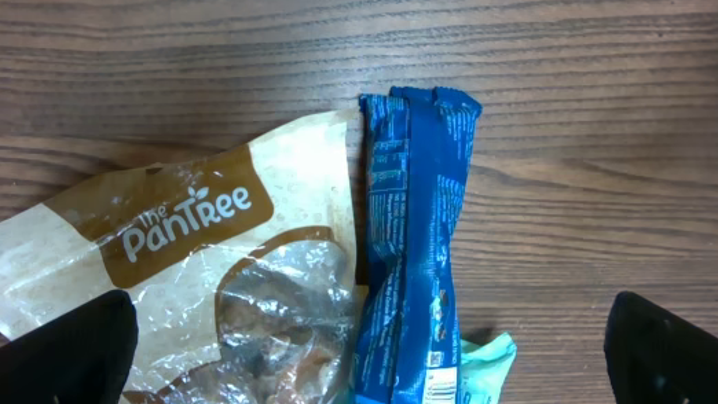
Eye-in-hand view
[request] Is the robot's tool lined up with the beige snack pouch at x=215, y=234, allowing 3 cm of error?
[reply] no
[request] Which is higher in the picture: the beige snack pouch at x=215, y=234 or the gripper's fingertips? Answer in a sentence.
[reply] The beige snack pouch at x=215, y=234 is higher in the picture.
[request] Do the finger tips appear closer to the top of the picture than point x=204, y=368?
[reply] Yes.
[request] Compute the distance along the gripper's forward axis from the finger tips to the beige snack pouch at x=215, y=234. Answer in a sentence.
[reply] The beige snack pouch at x=215, y=234 is 8.2 cm ahead.
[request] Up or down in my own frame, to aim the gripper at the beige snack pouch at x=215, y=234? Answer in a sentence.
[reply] The gripper should go down.
